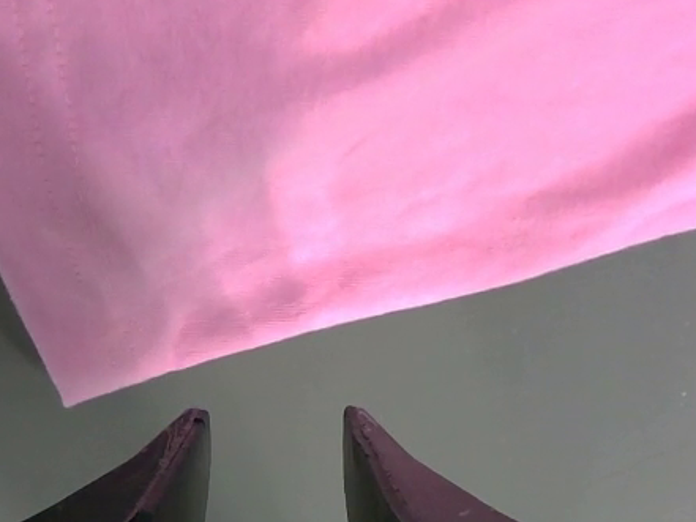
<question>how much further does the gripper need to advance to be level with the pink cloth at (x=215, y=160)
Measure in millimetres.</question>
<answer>45</answer>
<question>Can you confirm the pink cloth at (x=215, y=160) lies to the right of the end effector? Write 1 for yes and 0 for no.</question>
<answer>0</answer>
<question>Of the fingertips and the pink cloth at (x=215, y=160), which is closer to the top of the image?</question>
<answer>the pink cloth at (x=215, y=160)</answer>
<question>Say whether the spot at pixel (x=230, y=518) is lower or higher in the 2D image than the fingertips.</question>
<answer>lower</answer>
